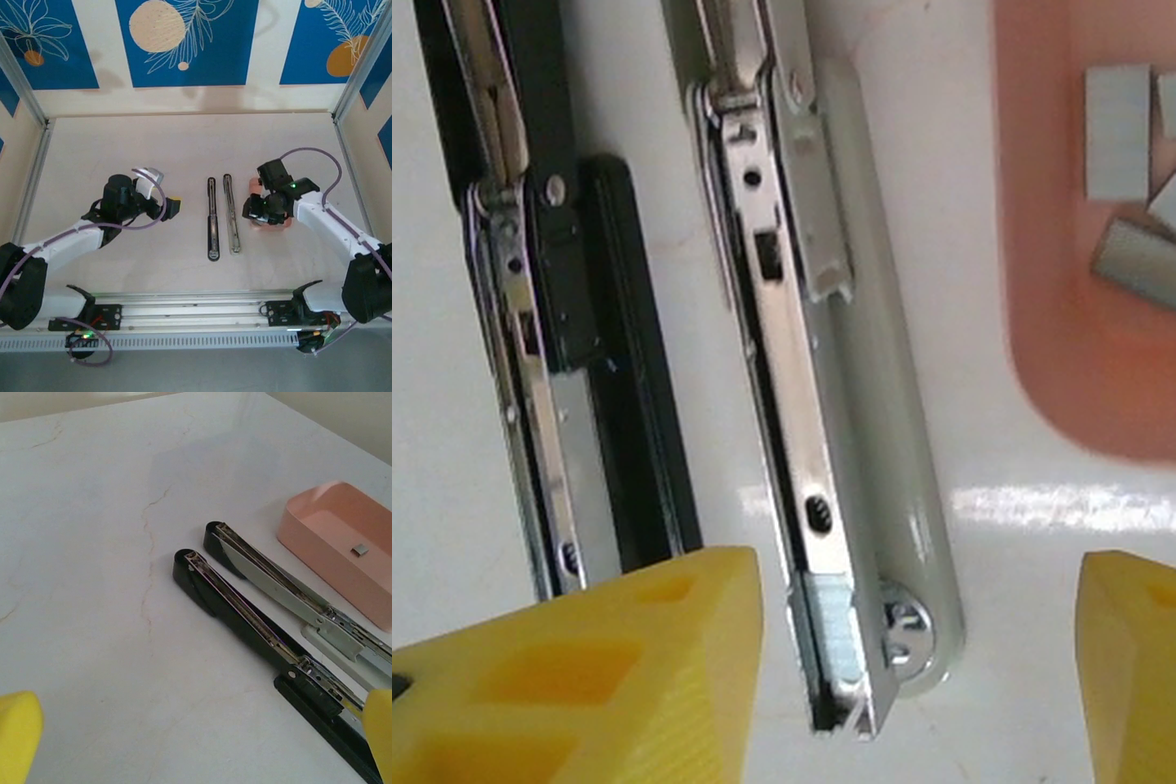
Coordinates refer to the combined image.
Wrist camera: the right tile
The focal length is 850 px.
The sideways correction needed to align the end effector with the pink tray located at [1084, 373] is 31 mm right.
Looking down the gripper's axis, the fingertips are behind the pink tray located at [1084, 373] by 64 mm.
